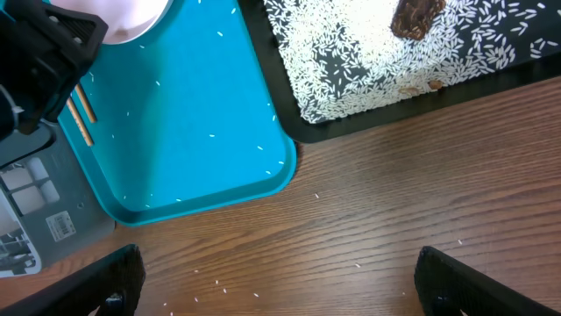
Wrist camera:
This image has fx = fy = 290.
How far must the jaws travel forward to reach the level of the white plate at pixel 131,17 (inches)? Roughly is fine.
11 in
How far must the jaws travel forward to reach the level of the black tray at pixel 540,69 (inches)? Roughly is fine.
6 in
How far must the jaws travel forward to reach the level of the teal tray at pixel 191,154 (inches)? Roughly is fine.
9 in
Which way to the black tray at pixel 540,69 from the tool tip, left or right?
Right
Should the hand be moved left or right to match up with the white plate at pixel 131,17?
Left
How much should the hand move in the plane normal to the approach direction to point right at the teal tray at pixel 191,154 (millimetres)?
Left: 105 mm and down: 67 mm
